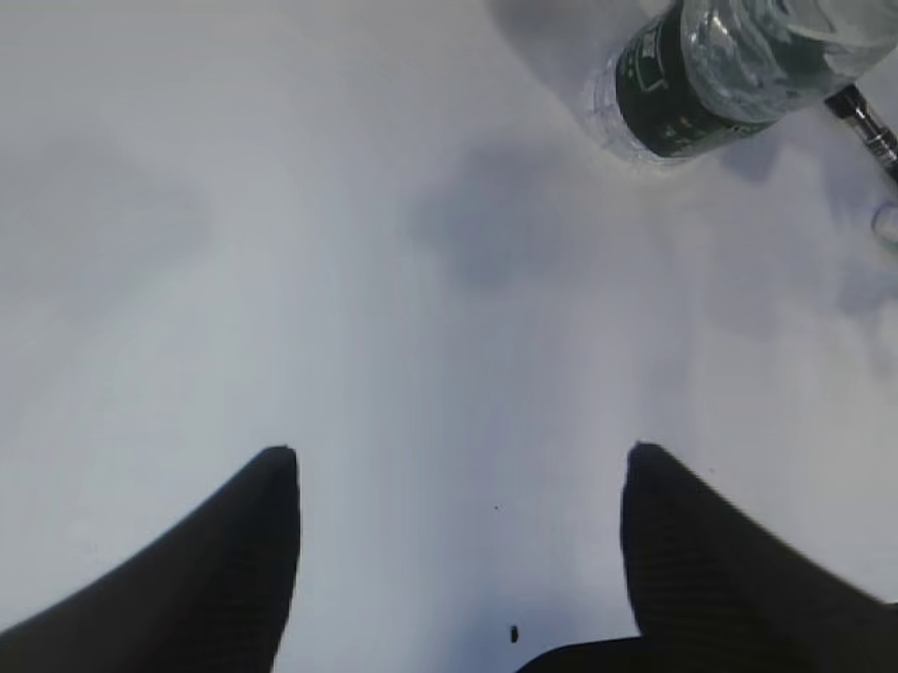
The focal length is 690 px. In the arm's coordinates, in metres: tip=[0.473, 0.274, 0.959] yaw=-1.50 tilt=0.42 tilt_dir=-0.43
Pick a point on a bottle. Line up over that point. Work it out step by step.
Bottle: pixel (716, 69)
Spot straight below the gripper: (371, 389)
Gap right in the picture ~ 0.104 m
Gap up in the picture ~ 0.112 m
Picture right, in the arm's axes = (cos(yaw), sin(yaw)) = (cos(-1.50), sin(-1.50)) = (0.071, -0.997)
Picture up, in the arm's axes = (-sin(yaw), cos(yaw)) = (0.997, 0.071)
Move = gap right * picture right + gap up * picture up = 0.104 * (0.071, -0.997) + 0.112 * (0.997, 0.071) = (0.119, -0.096) m
New position = tip + move = (0.473, 0.274) + (0.119, -0.096) = (0.592, 0.178) m
Distance to move = sqrt(0.119**2 + (-0.096)**2) = 0.153 m
Lined up before the move (within 0.02 m)? 0.153 >= 0.02, so no
